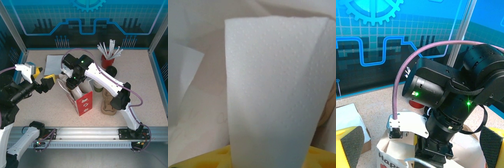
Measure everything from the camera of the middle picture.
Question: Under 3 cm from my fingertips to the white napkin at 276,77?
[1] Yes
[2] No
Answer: 2

